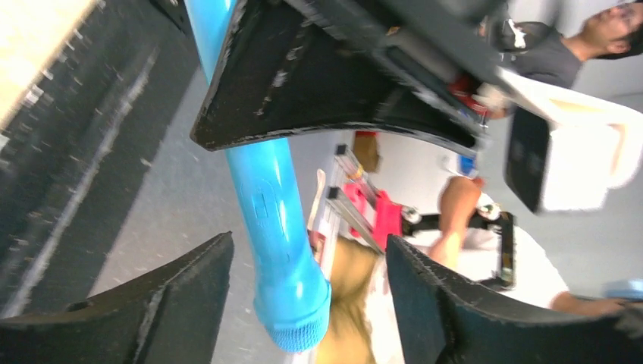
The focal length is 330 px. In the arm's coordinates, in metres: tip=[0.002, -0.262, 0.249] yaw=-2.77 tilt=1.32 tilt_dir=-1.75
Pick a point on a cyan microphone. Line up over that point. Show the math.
Cyan microphone: at (291, 283)
Where the gripper would land: (40, 231)
Offset right in the picture ≈ 0.032 m
Offset up in the picture ≈ -0.028 m
Picture right, in the arm's axes = (cos(yaw), sin(yaw)) = (cos(-2.77), sin(-2.77)) = (-0.932, -0.363)
Picture up, in the arm's axes = (-sin(yaw), cos(yaw)) = (0.363, -0.932)
Move = offset right · picture right + offset up · picture up = 0.032 · (-0.932, -0.363) + (-0.028) · (0.363, -0.932) = (-0.040, 0.014) m
New position = tip + move = (0.002, -0.262) + (-0.040, 0.014) = (-0.038, -0.248) m
Length of the move = √((-0.040)² + 0.014²) = 0.042 m
Lined up before moving (within 0.02 m)? 0.042 ≥ 0.02, so no
